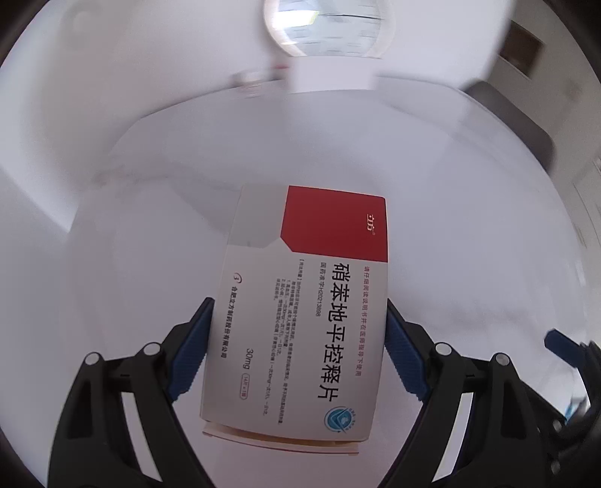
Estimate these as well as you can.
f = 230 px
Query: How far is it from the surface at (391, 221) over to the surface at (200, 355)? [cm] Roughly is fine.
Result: around 25 centimeters
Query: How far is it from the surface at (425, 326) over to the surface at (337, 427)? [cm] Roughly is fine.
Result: around 17 centimeters
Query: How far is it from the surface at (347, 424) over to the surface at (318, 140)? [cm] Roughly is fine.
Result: around 34 centimeters
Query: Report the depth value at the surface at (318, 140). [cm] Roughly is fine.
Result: around 32 centimeters
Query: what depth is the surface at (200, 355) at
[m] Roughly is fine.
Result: around 0.09 meters
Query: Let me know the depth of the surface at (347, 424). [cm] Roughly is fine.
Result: around 8 centimeters
